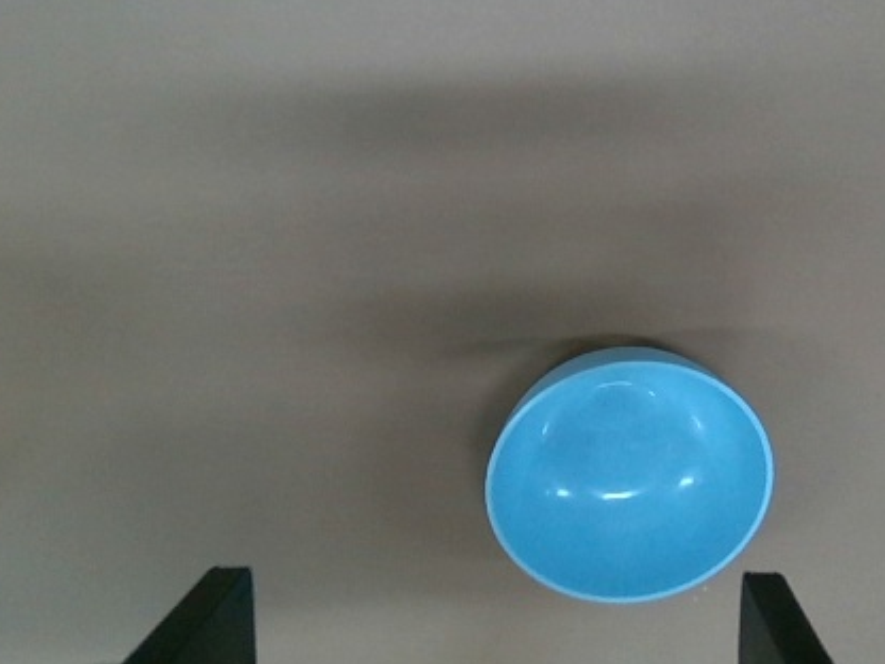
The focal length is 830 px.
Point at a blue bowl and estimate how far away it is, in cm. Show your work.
Pixel: (628, 479)
Opposite edges: (532, 574), (721, 384)
Span in pixels = √((721 - 532)² + (574 - 384)²) = 268 px
Actual span ≈ 13.0 cm
Distance = focal length × actual span / span in pixels = 830 × 13.0 / 268 = 40.3 cm
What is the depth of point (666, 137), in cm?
37.7
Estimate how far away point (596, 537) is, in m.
0.422
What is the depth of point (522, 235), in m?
0.390
